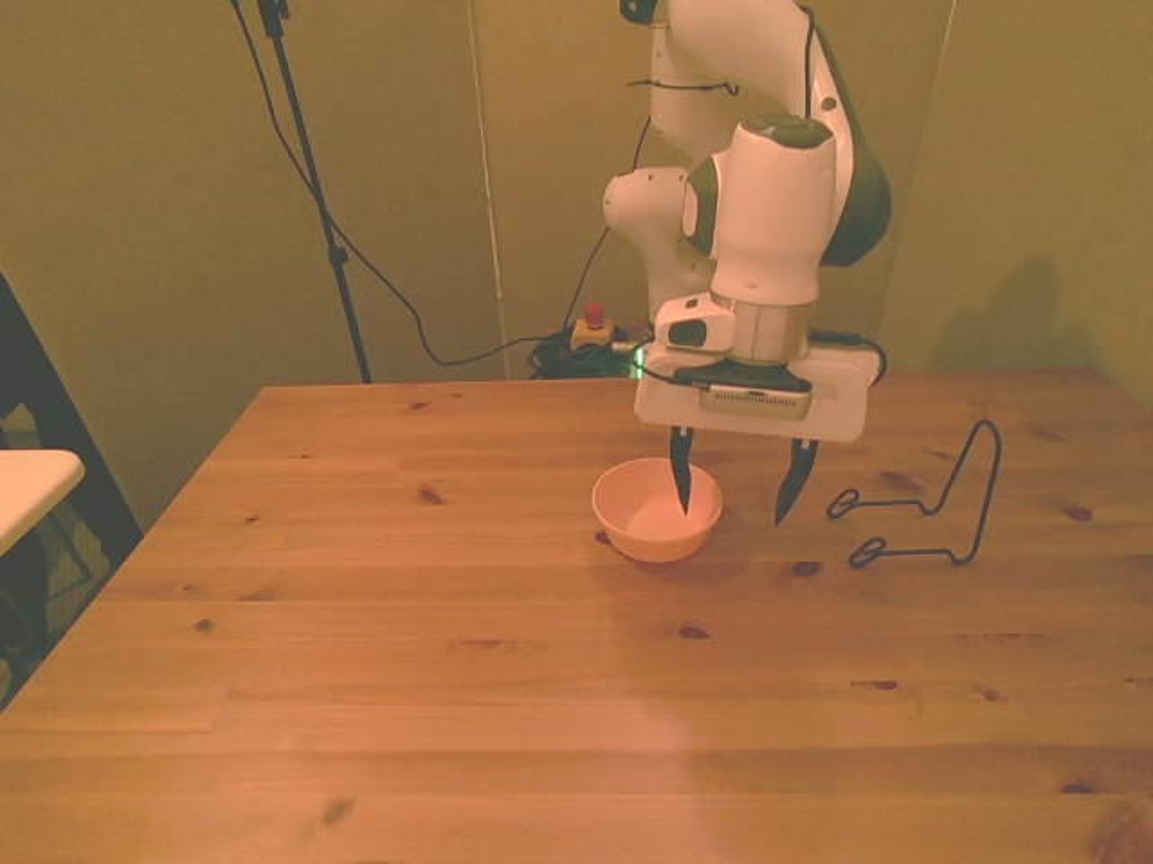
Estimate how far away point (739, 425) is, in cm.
62.9
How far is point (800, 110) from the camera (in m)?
0.684
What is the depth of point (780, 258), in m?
0.536
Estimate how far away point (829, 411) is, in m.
0.607
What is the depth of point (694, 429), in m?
0.647
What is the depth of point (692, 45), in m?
0.701
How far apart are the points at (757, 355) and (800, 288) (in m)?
0.060
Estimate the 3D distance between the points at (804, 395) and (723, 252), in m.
0.142
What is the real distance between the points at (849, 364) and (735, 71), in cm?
33.0
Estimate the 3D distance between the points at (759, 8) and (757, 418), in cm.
38.2
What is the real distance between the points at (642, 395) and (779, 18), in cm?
37.4
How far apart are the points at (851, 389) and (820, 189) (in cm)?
16.7
